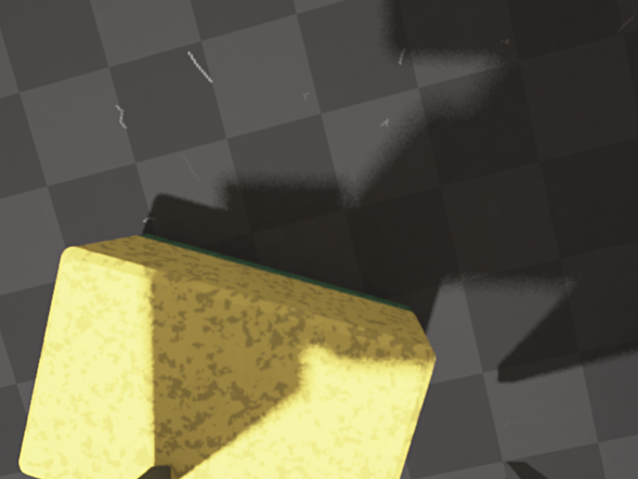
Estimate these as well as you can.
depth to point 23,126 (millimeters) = 141
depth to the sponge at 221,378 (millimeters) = 102
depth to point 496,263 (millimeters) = 134
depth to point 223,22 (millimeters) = 133
